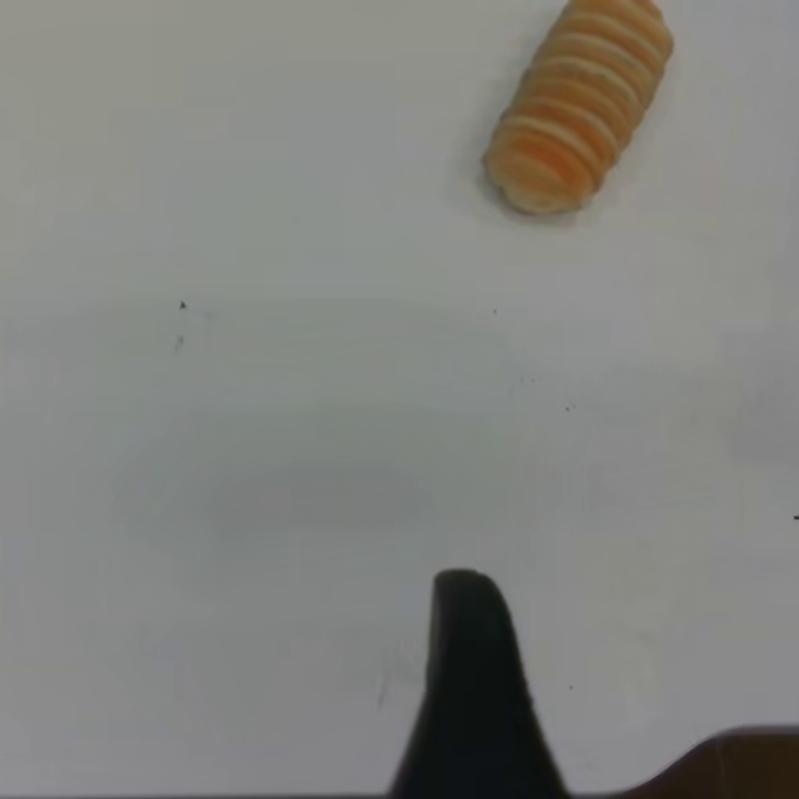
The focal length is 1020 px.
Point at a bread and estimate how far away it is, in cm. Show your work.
Location: (595, 74)
Edge pixels: (527, 73), (633, 131)
Apparent span = √((633 − 527)² + (131 − 73)²) = 121 px
True span ≈ 6.2 cm
Depth = focal length × true span ÷ apparent span = 1020 × 6.2 ÷ 121 = 52.3 cm
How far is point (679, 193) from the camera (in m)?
0.525
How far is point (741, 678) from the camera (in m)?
0.418
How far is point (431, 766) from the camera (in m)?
0.088
